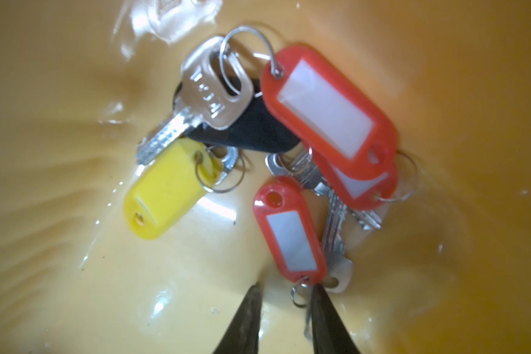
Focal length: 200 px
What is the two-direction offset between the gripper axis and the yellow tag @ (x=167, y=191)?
0.048 m to the left; 0.045 m up
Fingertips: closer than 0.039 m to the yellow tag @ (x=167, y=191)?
No
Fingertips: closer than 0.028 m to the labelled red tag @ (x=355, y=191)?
No
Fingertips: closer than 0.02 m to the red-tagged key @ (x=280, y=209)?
No
